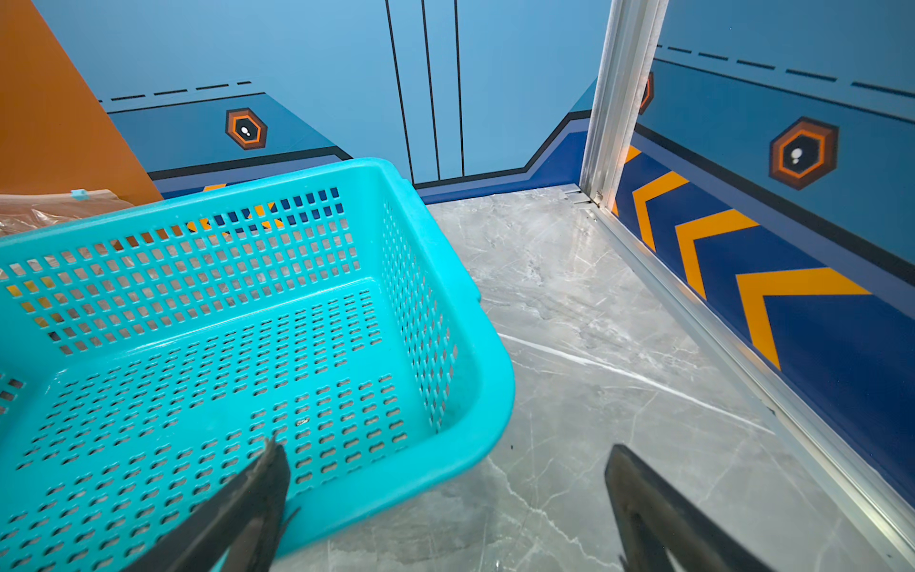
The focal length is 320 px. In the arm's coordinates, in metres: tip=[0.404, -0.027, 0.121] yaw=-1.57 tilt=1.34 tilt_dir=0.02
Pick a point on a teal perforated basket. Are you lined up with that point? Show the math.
Teal perforated basket: pixel (446, 258)
Spot straight below the gripper: (449, 463)
Error right in the image ≈ -0.002 m
Error up in the image ≈ 0.088 m
Image right, in the arm's axes = (cos(yaw), sin(yaw)) = (cos(-1.57), sin(-1.57)) = (0.001, -1.000)
Image up, in the arm's axes = (-sin(yaw), cos(yaw)) = (1.000, 0.001)
Move = error right × image right + error up × image up = -0.002 × (0.001, -1.000) + 0.088 × (1.000, 0.001) = (0.088, 0.002) m
New position = tip + move = (0.404, -0.027) + (0.088, 0.002) = (0.492, -0.025) m
Length of the move = √(0.088² + 0.002²) = 0.088 m
Lined up (within 0.02 m)? 0.088 ≥ 0.02, so no
